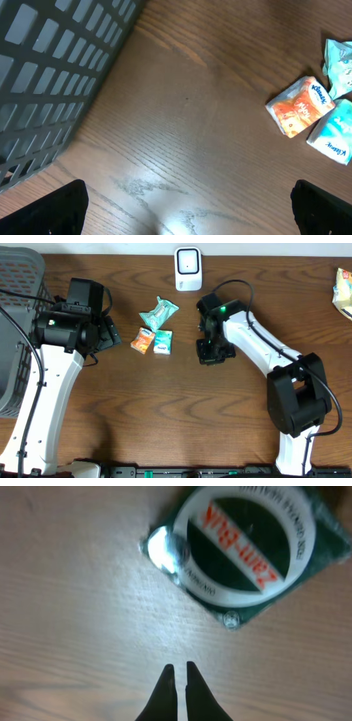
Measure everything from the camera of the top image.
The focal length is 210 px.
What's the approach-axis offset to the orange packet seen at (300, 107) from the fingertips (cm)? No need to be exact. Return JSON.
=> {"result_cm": 18}
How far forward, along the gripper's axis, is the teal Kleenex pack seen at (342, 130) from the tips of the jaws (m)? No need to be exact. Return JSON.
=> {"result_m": 0.17}
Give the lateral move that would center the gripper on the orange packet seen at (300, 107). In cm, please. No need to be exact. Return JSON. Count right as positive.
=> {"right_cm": 15}
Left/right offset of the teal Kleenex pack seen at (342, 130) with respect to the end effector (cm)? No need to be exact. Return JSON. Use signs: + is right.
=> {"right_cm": 20}
